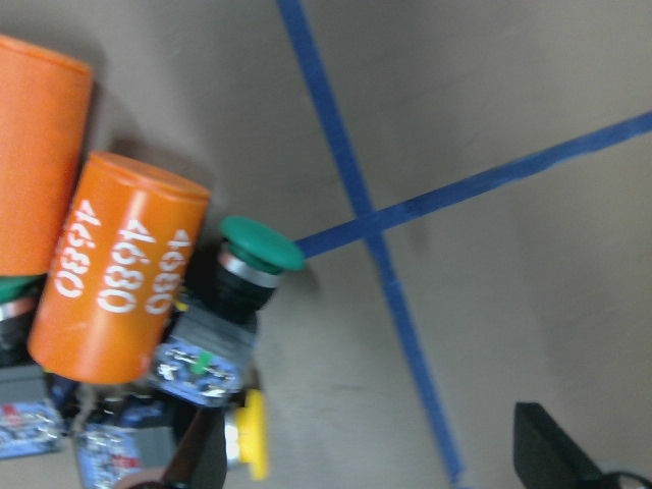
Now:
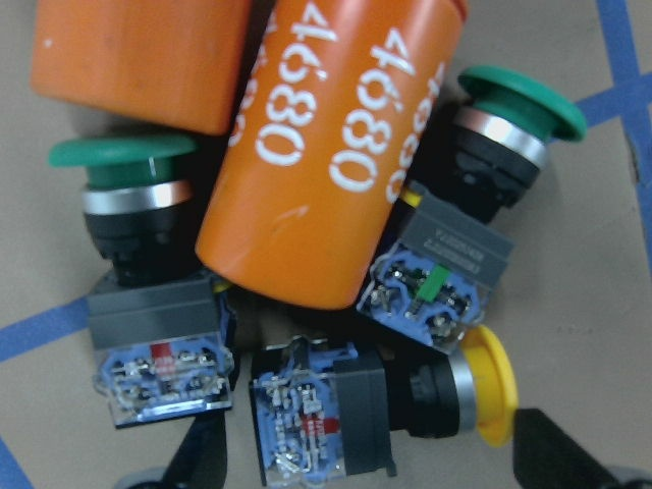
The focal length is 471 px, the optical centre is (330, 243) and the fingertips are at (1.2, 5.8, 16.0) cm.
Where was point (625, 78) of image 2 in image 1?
[363, 213]
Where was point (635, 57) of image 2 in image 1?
[369, 199]
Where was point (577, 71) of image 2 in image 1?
[326, 209]
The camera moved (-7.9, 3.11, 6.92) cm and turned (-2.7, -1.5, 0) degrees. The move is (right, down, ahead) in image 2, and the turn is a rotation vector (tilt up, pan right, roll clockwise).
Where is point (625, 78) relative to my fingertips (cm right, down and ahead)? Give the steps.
Same point in image 1: (363, 213)
Lens distortion: small
Corrected for the turn = (363, 213) rotated by (2.7, 1.5, 0) degrees = (376, 191)
Parallax in x = 376 − 625 = -249 px
Pixels from centre = 376 − 330 = 46 px
Depth = (focal length × move right − pixels from centre × move ahead) / parallax = (471 × (-7.9) − 46 × 6.92) / (-249) = (-3720.9 − 318.32) / (-249) = -4039.22 / (-249) = 16.2 cm
Right of the camera = (x − centre x) × depth / focal length = (625 − 330) × 16.2 / 471 = 10.1 cm
Down from the camera = (y − centre y) × depth / focal length = (78 − 243) × 16.2 / 471 = -5.7 cm
From the fingertips = (right, down, depth) − fingertips = (10.1, -5.7, 16.2) − (1.2, 5.8, 16.0) = (8.9, -11.5, 0.2) cm
If I closed now, would that point be between the fingertips? no
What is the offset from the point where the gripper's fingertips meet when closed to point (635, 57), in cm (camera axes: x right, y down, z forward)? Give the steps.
Same point in image 1: (369, 199)
Lens distortion: small
Corrected for the turn = (369, 199) rotated by (2.7, 1.5, 0) degrees = (382, 176)
Parallax in x = 382 − 635 = -253 px
Pixels from centre = 382 − 330 = 52 px
Depth = (focal length × move right − pixels from centre × move ahead) / parallax = (471 × (-7.9) − 52 × 6.92) / (-253) = (-3720.9 − 359.84) / (-253) = -4080.74 / (-253) = 16.1 cm
Right of the camera = (x − centre x) × depth / focal length = (635 − 330) × 16.1 / 471 = 10.4 cm
Down from the camera = (y − centre y) × depth / focal length = (57 − 243) × 16.1 / 471 = -6.4 cm
From the fingertips = (right, down, depth) − fingertips = (10.4, -6.4, 16.1) − (1.2, 5.8, 16.0) = (9.2, -12.2, 0.1) cm
If I closed now, would that point be between the fingertips? no
